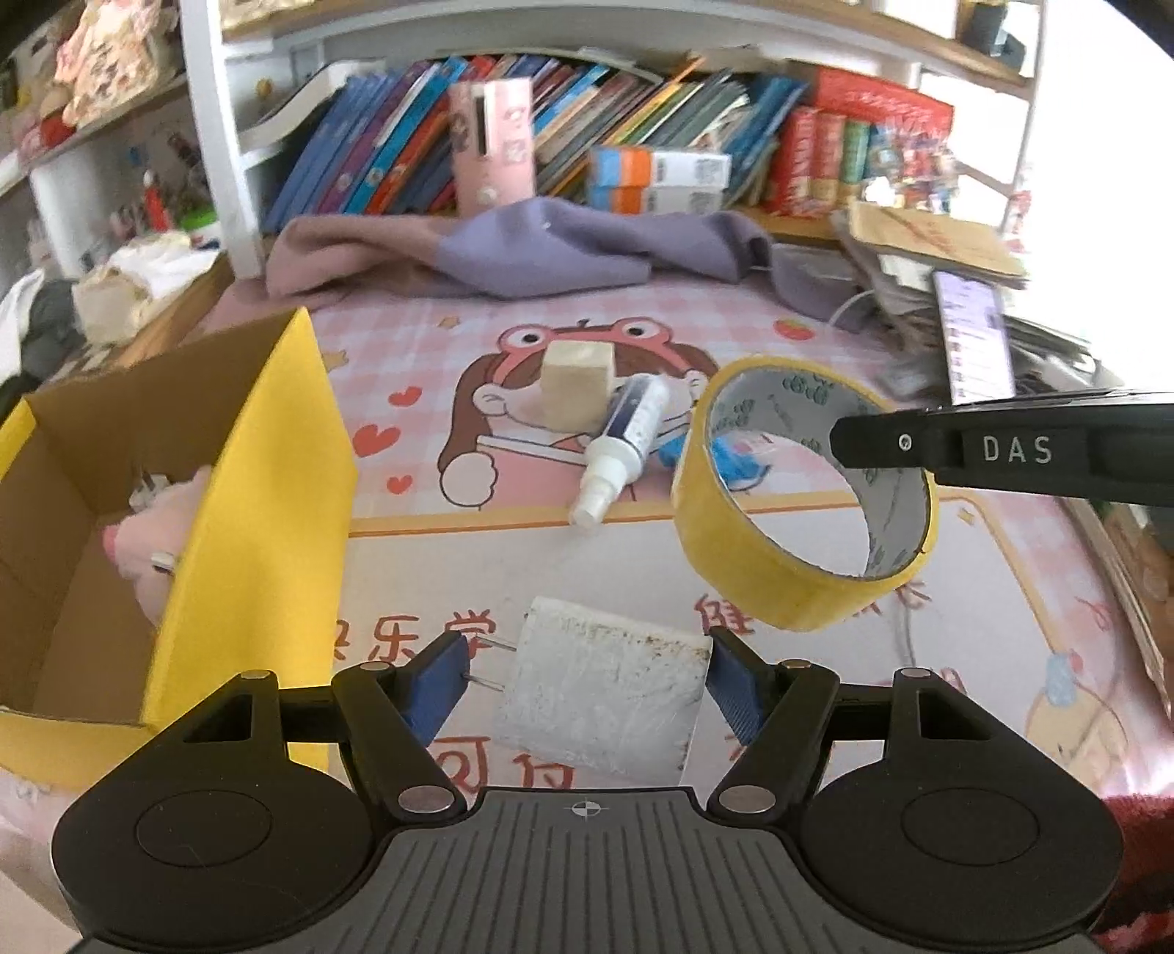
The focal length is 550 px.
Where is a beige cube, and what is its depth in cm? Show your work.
Location: (577, 382)
Edge pixels: (574, 434), (578, 341)
Size in the image = √((578 - 574)² + (434 - 341)²) = 93 px
Physical size ≈ 5.8 cm
Depth = focal length × physical size / size in the image = 550 × 5.8 / 93 = 34.3 cm
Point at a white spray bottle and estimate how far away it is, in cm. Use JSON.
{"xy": [624, 448], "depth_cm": 28.9}
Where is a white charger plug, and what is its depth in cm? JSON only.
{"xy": [602, 698], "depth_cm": 12.3}
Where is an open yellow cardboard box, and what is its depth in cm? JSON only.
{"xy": [250, 514], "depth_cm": 16.9}
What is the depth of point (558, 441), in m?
0.336
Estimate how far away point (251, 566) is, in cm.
16.4
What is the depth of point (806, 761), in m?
0.067
